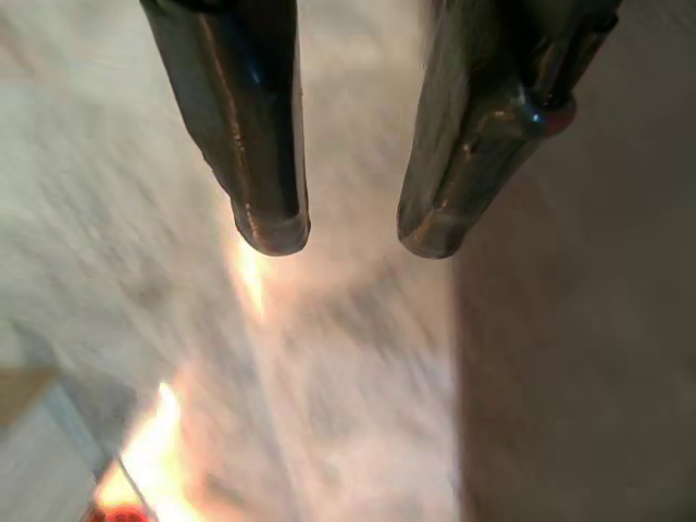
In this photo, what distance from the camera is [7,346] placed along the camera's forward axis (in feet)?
2.944

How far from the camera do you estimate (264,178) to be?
6.7 centimetres

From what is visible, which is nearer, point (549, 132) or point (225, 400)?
point (549, 132)

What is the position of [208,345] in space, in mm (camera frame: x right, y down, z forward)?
(-281, 168, 840)

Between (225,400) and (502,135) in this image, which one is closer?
(502,135)

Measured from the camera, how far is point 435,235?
83mm

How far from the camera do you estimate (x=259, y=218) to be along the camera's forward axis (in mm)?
77

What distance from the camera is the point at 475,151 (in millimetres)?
62

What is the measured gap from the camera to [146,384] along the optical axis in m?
0.882

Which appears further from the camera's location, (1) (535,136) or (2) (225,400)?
(2) (225,400)

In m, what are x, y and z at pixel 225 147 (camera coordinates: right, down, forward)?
(-0.018, -0.016, 0.061)

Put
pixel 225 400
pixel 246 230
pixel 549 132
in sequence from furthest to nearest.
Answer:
pixel 225 400 → pixel 246 230 → pixel 549 132

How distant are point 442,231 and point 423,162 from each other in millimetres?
13

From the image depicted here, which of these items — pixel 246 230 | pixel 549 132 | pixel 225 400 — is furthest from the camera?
pixel 225 400

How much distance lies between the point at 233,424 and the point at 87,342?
1.111 ft

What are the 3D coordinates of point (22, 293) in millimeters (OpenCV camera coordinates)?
(-659, 67, 852)

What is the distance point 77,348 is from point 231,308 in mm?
342

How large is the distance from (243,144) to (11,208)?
102.6 centimetres

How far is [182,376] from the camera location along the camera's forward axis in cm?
86.4

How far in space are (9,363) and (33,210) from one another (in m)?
0.348

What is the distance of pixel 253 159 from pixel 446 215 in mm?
34

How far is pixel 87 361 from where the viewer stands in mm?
876

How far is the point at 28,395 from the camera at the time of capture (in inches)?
34.83
